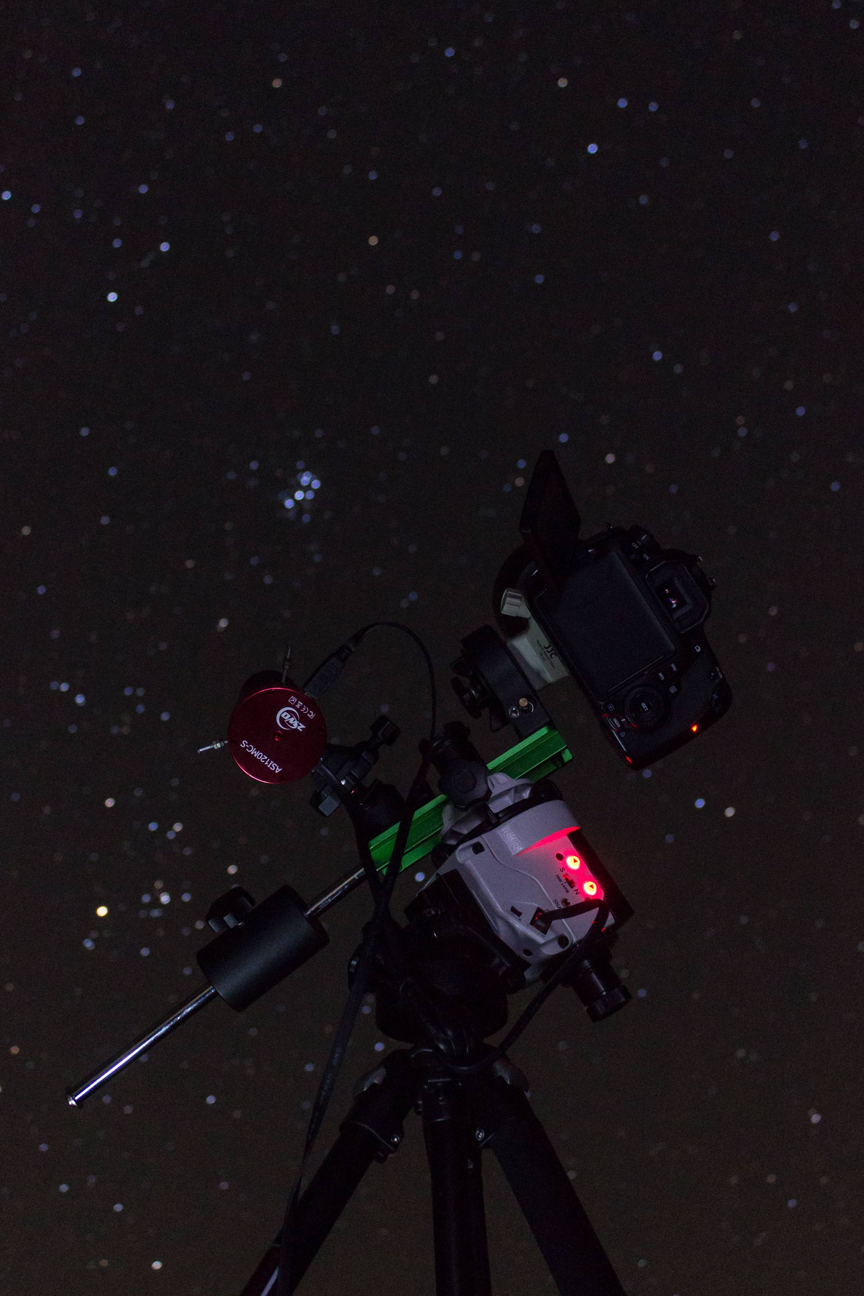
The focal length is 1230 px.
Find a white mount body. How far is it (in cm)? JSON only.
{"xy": [524, 870], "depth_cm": 68.6}
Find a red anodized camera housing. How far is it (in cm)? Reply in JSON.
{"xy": [276, 730], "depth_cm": 68.5}
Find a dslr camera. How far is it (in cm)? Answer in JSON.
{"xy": [601, 626], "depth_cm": 69.8}
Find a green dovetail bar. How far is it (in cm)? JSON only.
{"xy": [512, 763], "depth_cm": 72.4}
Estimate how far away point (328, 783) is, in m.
0.711
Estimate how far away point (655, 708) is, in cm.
69.3
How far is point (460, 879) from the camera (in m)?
0.701
